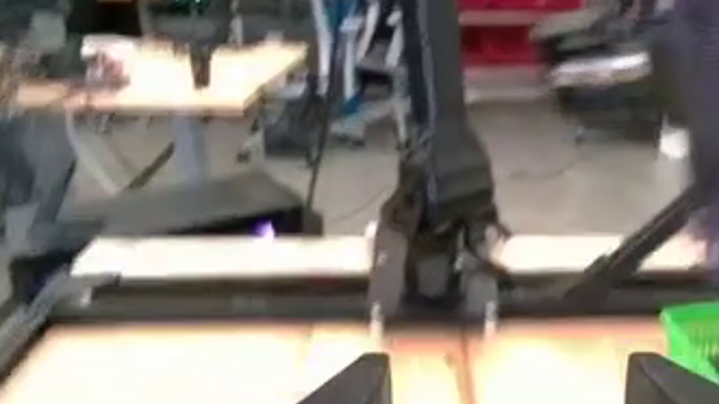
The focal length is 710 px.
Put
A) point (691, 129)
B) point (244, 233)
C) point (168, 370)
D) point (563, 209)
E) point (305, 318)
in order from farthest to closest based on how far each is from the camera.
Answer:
point (563, 209) > point (244, 233) > point (305, 318) > point (168, 370) > point (691, 129)

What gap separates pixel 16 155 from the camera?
2.27m

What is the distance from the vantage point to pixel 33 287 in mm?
1339

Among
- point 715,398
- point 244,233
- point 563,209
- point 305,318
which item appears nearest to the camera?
point 715,398

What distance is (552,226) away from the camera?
2862mm

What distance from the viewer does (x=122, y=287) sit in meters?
0.76

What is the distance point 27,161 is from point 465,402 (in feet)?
6.61

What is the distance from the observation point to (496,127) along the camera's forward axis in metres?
4.17

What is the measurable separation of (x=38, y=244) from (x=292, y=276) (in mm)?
776

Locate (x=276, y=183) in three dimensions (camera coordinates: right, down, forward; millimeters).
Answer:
(-172, -36, 1566)

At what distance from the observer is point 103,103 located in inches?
79.31

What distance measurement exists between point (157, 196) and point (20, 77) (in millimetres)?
985

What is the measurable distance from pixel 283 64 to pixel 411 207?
185.1 centimetres

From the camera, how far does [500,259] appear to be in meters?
0.78

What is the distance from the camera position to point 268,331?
68.8cm

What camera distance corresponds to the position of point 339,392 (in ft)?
0.29

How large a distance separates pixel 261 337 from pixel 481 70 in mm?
4052

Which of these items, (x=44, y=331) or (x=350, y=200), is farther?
(x=350, y=200)

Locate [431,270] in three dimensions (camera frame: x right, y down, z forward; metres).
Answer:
(0.070, 0.065, 0.664)

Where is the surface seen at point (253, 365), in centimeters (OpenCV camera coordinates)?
(-9.4, 14.8, 63.8)

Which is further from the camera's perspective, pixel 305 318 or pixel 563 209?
pixel 563 209

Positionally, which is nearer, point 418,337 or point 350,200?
point 418,337

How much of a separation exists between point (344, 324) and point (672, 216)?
331 mm
